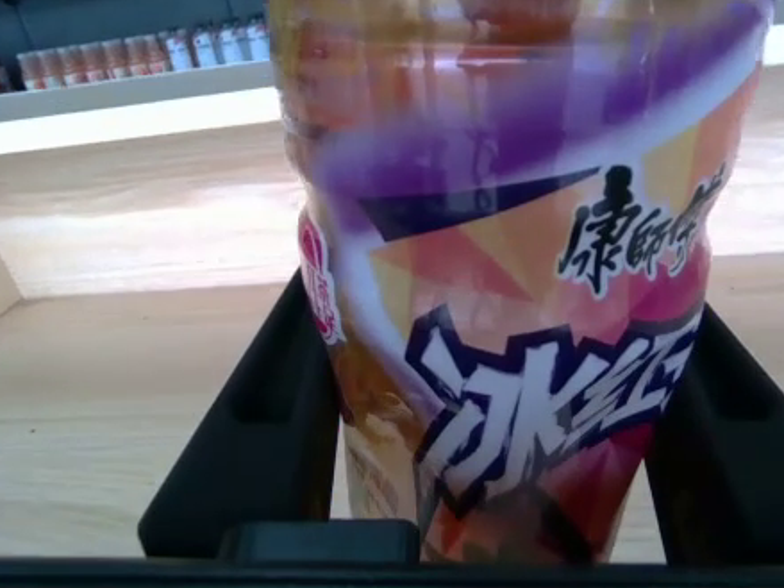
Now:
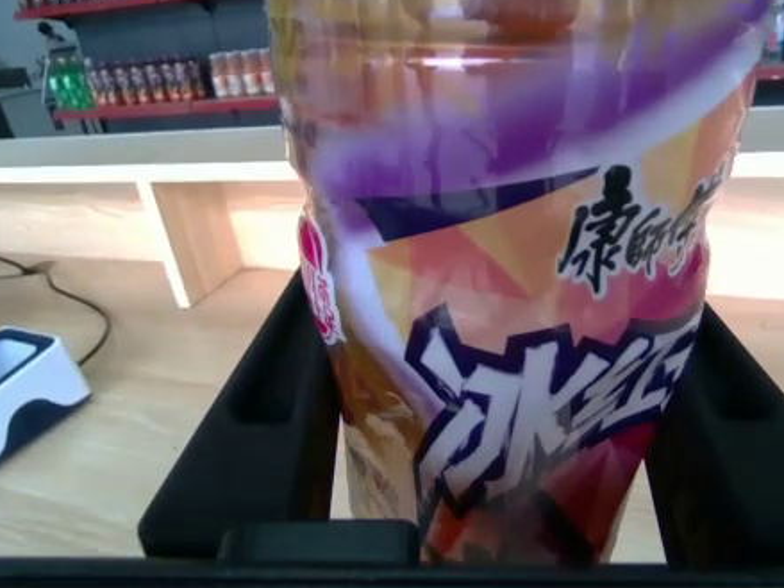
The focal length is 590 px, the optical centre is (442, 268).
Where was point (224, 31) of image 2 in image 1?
[34, 26]
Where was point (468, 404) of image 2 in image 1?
moved
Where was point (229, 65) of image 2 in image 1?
[44, 65]
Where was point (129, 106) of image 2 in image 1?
out of view
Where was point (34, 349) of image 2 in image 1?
out of view
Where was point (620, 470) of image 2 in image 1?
on the gripper
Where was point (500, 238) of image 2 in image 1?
moved
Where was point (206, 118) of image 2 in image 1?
hidden
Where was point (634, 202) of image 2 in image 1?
on the gripper
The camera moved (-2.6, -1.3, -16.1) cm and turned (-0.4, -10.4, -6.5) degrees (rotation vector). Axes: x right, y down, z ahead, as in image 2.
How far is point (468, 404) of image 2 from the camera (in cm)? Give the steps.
Same point in image 1: it moved, so can't triangulate
Depth by eye: about 7.7 cm
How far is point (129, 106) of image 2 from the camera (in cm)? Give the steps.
Same point in image 1: out of view, so can't triangulate
Depth by eye: about 223.3 cm
